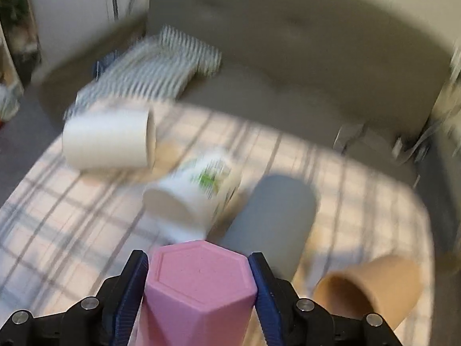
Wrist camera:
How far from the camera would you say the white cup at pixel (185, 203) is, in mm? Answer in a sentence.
Along the camera's viewing axis, the white cup at pixel (185, 203) is 200 millimeters out.
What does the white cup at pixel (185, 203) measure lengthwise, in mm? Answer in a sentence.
The longest side of the white cup at pixel (185, 203) is approximately 101 millimeters.
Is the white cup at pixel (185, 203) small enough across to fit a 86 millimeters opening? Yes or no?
yes
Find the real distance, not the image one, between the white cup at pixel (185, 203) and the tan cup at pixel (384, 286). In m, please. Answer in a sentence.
The estimated distance from the tan cup at pixel (384, 286) to the white cup at pixel (185, 203) is 0.181 meters.
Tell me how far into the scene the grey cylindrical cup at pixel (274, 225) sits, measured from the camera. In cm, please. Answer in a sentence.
The distance between the lens and the grey cylindrical cup at pixel (274, 225) is 18.8 centimeters.
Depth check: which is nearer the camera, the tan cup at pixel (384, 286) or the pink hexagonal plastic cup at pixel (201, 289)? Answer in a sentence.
Between the tan cup at pixel (384, 286) and the pink hexagonal plastic cup at pixel (201, 289), the lens is nearest to the pink hexagonal plastic cup.
